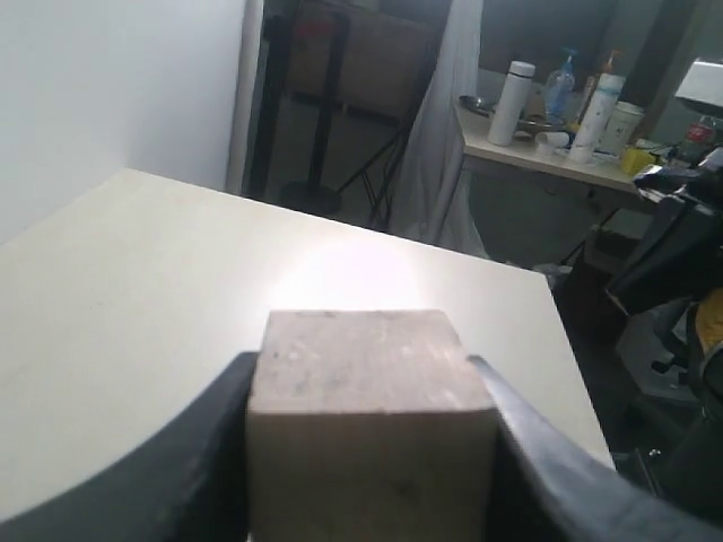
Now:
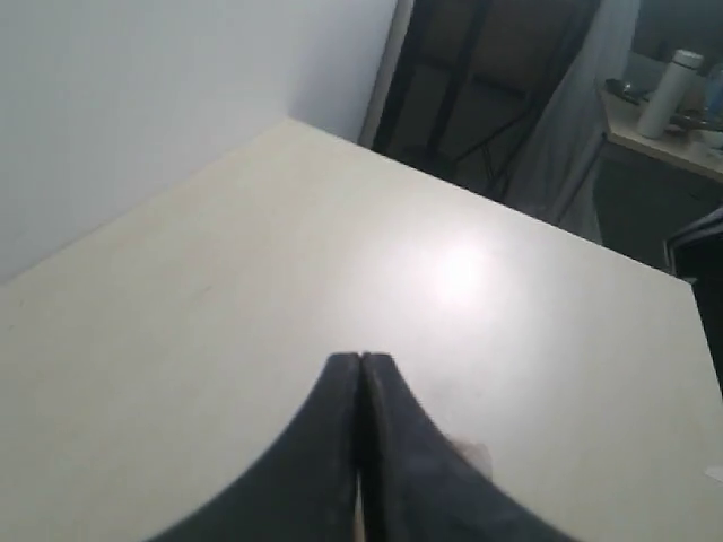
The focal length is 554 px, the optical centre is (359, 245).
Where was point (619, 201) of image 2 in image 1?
[494, 208]
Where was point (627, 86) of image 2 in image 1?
[479, 101]
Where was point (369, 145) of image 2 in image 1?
[236, 187]
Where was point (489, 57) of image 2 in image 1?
[357, 88]
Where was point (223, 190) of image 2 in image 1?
[43, 258]
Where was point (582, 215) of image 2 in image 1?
[460, 226]
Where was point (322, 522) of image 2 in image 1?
on the gripper
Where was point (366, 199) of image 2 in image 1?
[216, 243]
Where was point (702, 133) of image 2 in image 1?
[546, 135]
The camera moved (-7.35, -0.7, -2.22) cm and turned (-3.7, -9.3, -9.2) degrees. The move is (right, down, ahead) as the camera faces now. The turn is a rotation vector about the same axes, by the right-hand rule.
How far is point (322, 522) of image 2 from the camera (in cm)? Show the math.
In image 1: it moves with the camera, so can't triangulate
Estimated depth ~ 6.1 cm
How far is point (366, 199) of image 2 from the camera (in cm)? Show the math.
In image 1: (216, 243)
Lens distortion: small
With the camera's turn undone = (216, 243) rotated by (3.7, 9.3, 9.2) degrees = (313, 193)
Disparity in x = 313 - 366 = -53 px
Pixels from centre = 313 - 359 = -46 px
Depth = (focal length * move right - pixels from centre * move ahead) / disparity = (554 * (-7.35) - (-46) * (-2.22)) / (-53) = (-4071.9 - 102.12) / (-53) = -4174.02 / (-53) = 78.8 cm
